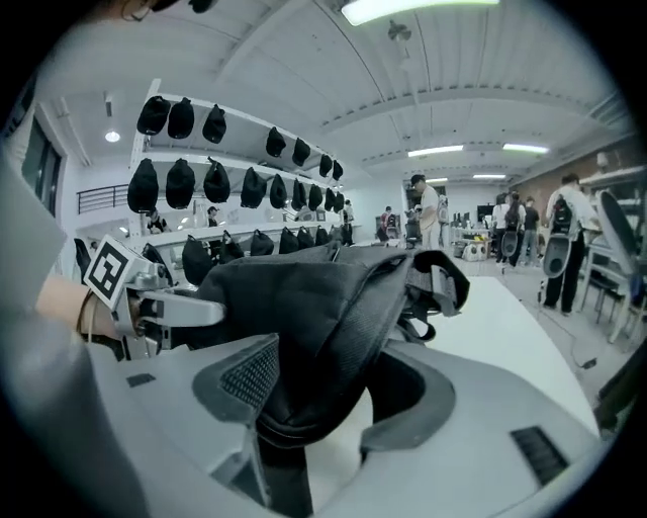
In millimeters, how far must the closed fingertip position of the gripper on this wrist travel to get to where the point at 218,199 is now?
928

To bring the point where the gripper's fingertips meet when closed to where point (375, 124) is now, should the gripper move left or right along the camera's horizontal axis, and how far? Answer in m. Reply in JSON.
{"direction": "right", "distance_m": 1.007}

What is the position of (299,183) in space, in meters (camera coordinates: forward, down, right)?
(1.232, -0.664, -0.193)

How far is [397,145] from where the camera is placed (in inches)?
114.28

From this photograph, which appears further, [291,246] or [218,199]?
[291,246]

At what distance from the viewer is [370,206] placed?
4.788m

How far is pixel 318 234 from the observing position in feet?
4.816

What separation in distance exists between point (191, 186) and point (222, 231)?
0.961ft

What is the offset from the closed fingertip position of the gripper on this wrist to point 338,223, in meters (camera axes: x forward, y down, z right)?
(1.758, -0.517, 0.209)

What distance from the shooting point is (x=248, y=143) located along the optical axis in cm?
111.2

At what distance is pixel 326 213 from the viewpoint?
1927 millimetres

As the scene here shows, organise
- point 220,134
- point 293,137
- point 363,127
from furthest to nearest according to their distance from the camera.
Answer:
1. point 363,127
2. point 293,137
3. point 220,134

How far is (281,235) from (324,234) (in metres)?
0.479

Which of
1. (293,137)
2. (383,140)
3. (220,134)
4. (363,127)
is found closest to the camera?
(220,134)

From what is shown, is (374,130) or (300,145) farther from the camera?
(374,130)

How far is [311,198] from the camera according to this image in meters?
1.386

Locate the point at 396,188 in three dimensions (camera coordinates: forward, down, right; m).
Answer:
(4.386, -2.321, 2.425)

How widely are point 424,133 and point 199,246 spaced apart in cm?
411.3

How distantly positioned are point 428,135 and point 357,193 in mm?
2757

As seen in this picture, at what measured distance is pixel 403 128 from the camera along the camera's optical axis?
88.53 inches

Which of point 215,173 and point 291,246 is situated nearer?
point 215,173

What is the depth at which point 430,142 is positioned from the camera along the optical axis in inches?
101.80

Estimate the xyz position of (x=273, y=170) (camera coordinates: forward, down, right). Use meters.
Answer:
(1.035, -0.684, -0.370)

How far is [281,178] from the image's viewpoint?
1.088 metres

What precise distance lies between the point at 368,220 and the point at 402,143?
256.0 centimetres

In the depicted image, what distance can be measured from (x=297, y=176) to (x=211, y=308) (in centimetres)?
135.9
